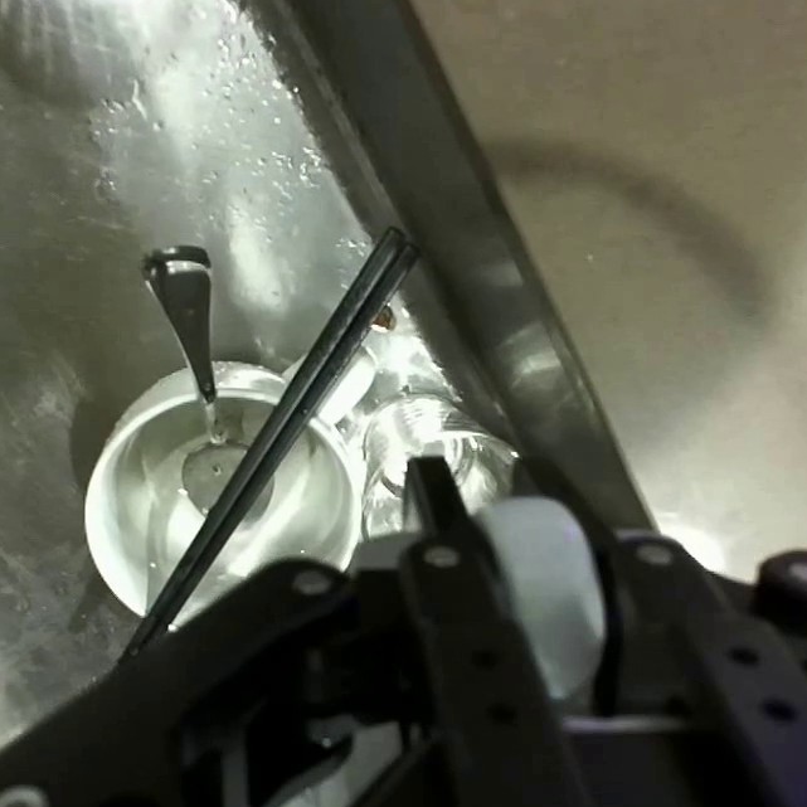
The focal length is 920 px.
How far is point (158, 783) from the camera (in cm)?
8.8
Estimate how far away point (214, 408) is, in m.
0.359
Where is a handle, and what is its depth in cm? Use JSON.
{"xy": [548, 594], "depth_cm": 13.1}
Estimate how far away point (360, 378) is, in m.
0.364
